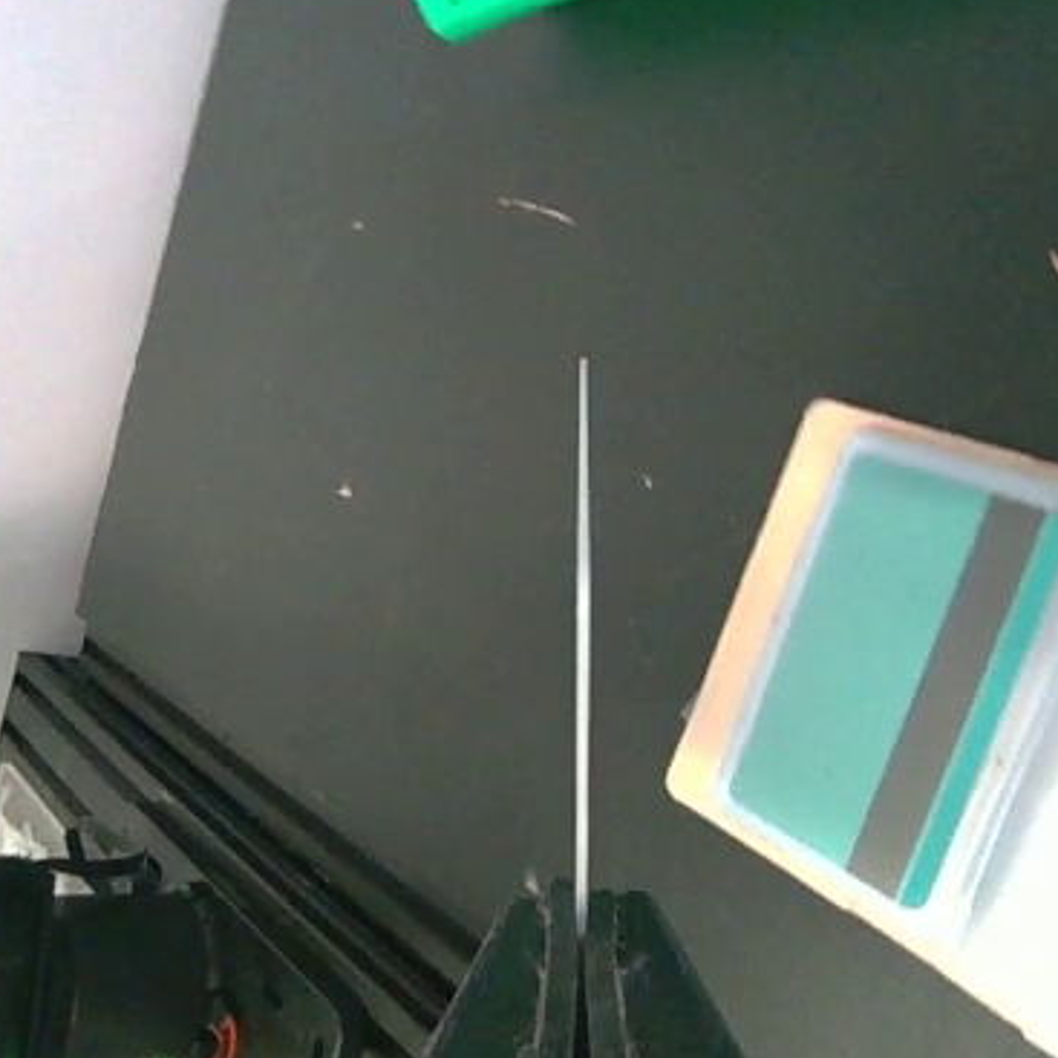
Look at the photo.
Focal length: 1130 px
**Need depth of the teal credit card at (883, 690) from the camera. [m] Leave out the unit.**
0.243

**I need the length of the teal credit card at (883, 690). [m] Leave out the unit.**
0.086

